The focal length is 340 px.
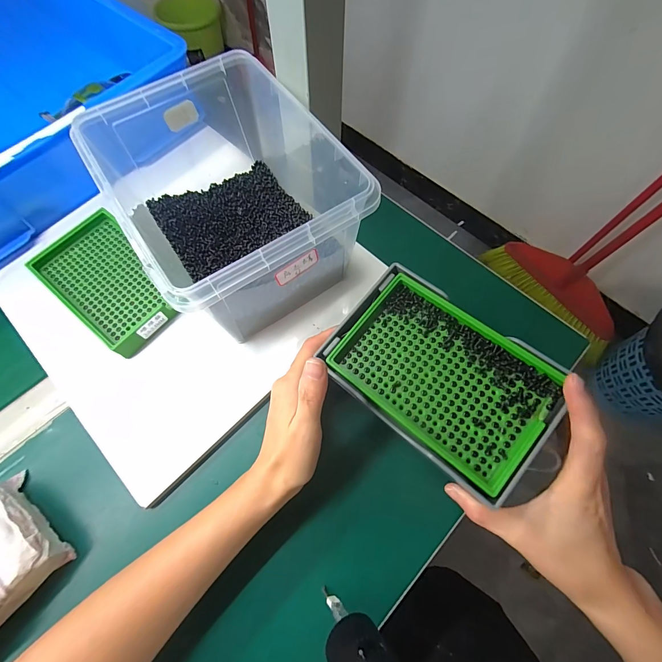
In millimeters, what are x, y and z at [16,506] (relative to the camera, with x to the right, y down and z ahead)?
(-232, 130, 249)

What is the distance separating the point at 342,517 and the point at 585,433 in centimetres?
17.7

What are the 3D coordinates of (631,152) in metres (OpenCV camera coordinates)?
(0.650, -0.387, 0.727)

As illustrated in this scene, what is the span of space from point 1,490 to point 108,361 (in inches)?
6.62

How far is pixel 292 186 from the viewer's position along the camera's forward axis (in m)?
0.35

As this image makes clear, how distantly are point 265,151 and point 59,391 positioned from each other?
304 mm

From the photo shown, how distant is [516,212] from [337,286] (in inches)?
35.94

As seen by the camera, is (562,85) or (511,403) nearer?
(511,403)

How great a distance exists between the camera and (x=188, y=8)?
1.24m

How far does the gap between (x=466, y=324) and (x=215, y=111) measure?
39.6 centimetres

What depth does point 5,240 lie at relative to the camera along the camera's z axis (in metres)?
0.34

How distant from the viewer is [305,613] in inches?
9.55

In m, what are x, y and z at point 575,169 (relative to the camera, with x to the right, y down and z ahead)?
(0.603, -0.399, 0.830)

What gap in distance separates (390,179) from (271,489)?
1.23 metres

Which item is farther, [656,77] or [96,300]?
[656,77]

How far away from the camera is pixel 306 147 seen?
0.31m

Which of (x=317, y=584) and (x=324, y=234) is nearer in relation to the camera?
(x=324, y=234)

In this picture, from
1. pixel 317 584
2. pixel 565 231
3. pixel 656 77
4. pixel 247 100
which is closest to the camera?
pixel 317 584

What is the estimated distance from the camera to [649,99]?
0.67 meters

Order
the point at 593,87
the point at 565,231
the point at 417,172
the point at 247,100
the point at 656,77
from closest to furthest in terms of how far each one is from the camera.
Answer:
the point at 247,100, the point at 656,77, the point at 593,87, the point at 565,231, the point at 417,172

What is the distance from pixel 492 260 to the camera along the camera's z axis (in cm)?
97.3

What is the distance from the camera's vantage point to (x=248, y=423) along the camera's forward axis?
0.29 m

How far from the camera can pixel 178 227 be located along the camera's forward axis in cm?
32.3
